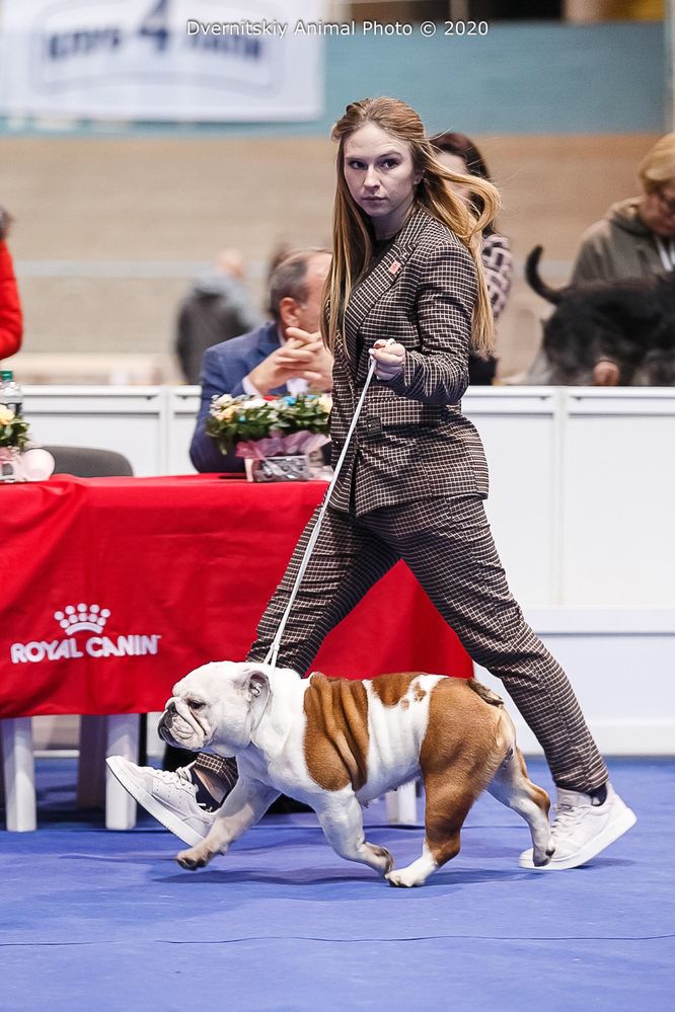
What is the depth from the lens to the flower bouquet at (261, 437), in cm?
882.8
